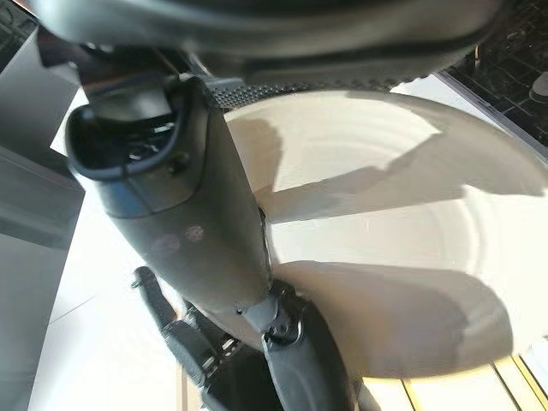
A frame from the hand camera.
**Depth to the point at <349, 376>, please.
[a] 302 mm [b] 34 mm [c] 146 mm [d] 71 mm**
c

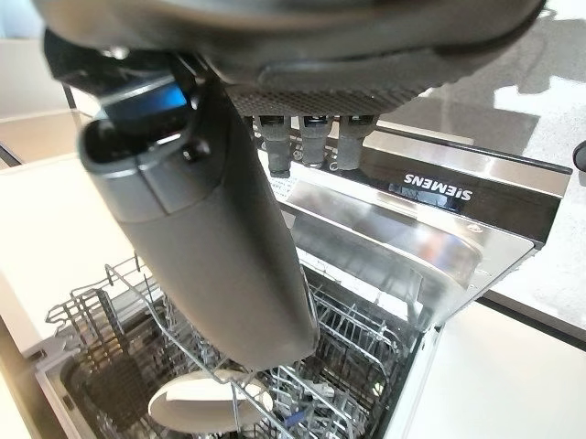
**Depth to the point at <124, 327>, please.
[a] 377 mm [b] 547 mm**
b

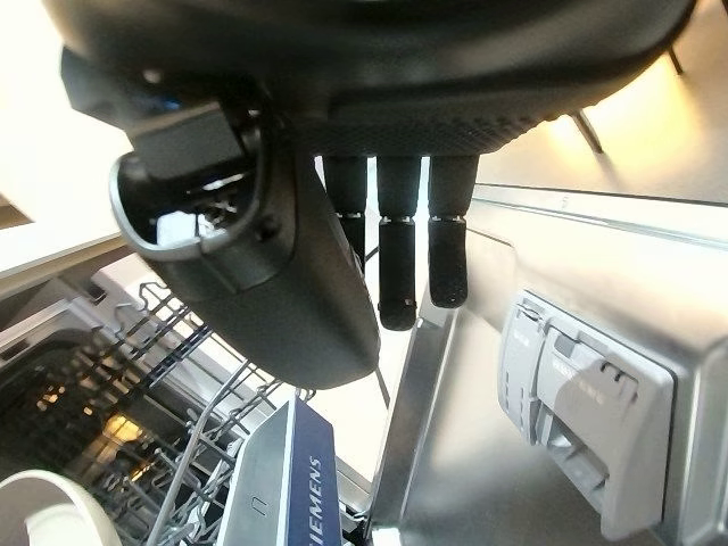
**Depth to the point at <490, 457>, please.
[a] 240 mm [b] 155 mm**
a

